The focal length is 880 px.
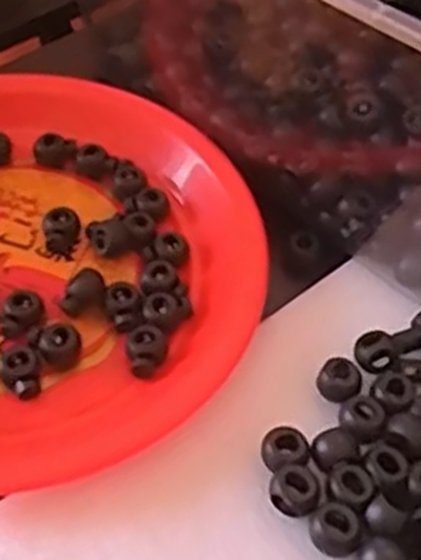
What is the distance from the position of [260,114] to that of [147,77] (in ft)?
0.230

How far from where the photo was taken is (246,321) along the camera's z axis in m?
0.369

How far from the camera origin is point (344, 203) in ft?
1.335

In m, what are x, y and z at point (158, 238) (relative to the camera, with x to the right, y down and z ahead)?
(-0.024, -0.020, 0.409)

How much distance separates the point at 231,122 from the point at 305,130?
3.7 centimetres

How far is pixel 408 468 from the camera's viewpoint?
33.9cm

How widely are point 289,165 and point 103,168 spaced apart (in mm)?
94

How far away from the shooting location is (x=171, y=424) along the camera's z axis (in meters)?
0.342

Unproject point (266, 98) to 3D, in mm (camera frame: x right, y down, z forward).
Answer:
(28, -91, 437)

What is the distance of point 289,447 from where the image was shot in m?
0.340

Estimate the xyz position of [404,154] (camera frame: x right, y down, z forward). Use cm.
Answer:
(9.2, -6.0, 42.2)

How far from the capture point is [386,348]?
36.9 centimetres

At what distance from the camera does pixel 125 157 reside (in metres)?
0.445

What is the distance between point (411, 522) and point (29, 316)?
0.167 meters

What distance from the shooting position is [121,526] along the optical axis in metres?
0.324

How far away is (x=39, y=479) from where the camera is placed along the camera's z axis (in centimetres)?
32.8
